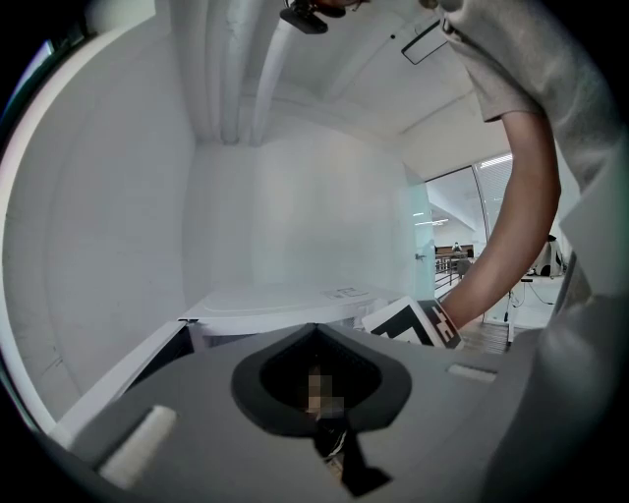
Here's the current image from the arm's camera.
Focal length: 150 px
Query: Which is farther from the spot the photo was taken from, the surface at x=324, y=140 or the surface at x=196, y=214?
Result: The surface at x=324, y=140
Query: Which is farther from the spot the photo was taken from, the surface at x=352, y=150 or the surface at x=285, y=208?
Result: The surface at x=352, y=150
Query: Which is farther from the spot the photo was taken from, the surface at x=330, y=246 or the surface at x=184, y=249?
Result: The surface at x=330, y=246
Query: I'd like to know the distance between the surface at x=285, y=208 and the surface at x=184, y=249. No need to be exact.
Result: About 0.8 m
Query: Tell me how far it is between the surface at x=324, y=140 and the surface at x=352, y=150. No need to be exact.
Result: About 0.4 m
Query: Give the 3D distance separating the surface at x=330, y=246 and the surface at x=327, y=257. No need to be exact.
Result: About 0.1 m
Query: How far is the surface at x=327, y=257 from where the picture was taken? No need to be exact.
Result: About 1.3 m
